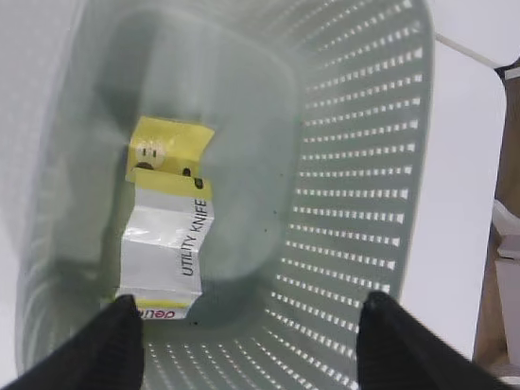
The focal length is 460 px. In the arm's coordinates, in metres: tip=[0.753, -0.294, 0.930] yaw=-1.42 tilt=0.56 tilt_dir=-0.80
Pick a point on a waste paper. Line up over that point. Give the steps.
Waste paper: pixel (168, 237)
Spot straight below the gripper: (138, 241)
Error right in the picture ≈ 0.013 m
Error up in the picture ≈ 0.001 m
Picture right, in the arm's axes = (cos(yaw), sin(yaw)) = (cos(-1.42), sin(-1.42)) = (0.150, -0.989)
Picture up, in the arm's axes = (-sin(yaw), cos(yaw)) = (0.989, 0.150)
Move = error right * picture right + error up * picture up = 0.013 * (0.150, -0.989) + 0.001 * (0.989, 0.150) = (0.003, -0.013) m
Goal = tip + move = (0.753, -0.294) + (0.003, -0.013) = (0.756, -0.307) m
Length of the move = sqrt(0.003^2 + (-0.013)^2) = 0.013 m
Lined up before moving (within 0.02 m)? 0.013 < 0.02, so yes
